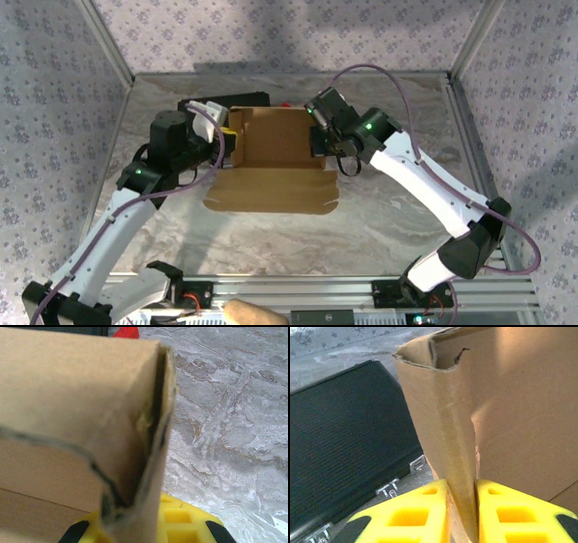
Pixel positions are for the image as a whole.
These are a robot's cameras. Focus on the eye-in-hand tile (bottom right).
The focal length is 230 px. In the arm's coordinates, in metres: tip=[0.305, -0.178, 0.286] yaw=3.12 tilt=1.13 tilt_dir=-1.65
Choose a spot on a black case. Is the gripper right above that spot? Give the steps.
Black case: at (333, 436)
Going straight down, the gripper lands at: (462, 492)
Error right in the image: about -0.155 m
Error up in the image: about 0.135 m
Image right, in the arm's axes = (cos(yaw), sin(yaw)) = (cos(3.12), sin(3.12)) = (-1.000, 0.022)
Image up, in the arm's axes = (-sin(yaw), cos(yaw)) = (-0.022, -1.000)
Move = error right * image right + error up * image up = -0.155 * (-1.000, 0.022) + 0.135 * (-0.022, -1.000) = (0.152, -0.138) m
Target = tip + move = (0.305, -0.178) + (0.152, -0.138) = (0.457, -0.316) m
Length of the move = sqrt(0.152^2 + (-0.138)^2) = 0.205 m
Lined up (within 0.02 m)? 0.205 >= 0.02, so no
